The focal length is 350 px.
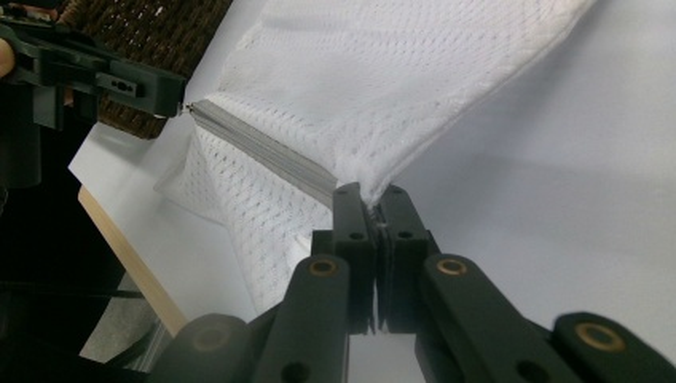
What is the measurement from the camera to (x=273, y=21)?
0.316m

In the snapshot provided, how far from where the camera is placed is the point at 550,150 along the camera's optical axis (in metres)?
0.141

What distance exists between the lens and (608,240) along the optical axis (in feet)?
0.393

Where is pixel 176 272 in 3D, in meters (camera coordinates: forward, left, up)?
(0.274, 0.128, -0.064)

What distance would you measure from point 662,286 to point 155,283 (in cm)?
31.4

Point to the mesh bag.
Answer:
(383,72)

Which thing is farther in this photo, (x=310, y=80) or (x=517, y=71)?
(x=310, y=80)

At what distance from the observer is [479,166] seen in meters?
0.157

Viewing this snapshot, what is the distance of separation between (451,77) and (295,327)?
0.531 feet

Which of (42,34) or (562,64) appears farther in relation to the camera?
(42,34)

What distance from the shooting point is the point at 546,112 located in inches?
5.79

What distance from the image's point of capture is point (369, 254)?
7.7cm

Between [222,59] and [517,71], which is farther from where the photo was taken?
[222,59]

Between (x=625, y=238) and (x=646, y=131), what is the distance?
0.133 ft

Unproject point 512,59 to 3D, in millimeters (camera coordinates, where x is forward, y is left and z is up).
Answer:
(157, -80, 60)

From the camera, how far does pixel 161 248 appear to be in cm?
30.0

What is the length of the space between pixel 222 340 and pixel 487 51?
177mm

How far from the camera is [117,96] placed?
0.667 feet
